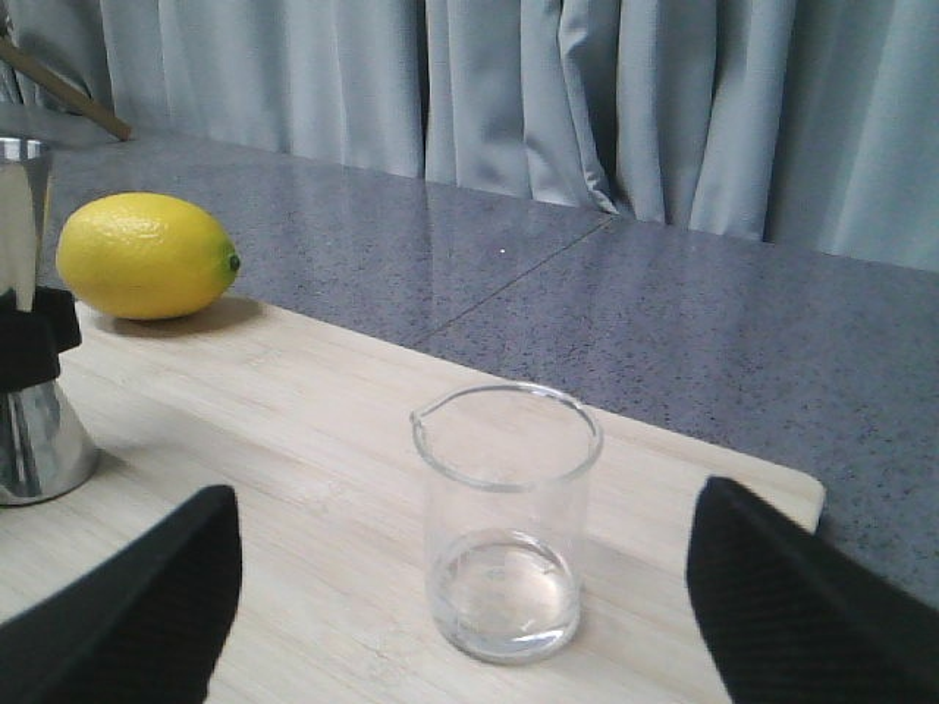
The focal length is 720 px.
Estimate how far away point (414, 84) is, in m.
0.692
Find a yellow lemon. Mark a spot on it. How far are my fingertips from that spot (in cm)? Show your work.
Where the fingertips would meet: at (479, 531), depth ~ 11.7 cm
Yellow lemon: at (144, 255), depth ~ 33.6 cm
Ahead = object depth - fingertip depth = 33.6 - 11.7 = 21.9 cm
Right of the fingertips ~ -15.4 cm
Down from the fingertips ~ -6.9 cm
Distance = sqrt(ahead**2 + right**2 + down**2) = sqrt(21.9**2 + (-15.4)**2 + (-6.9)**2) = 27.6 cm
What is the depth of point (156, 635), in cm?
8.8
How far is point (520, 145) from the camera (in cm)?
65.9
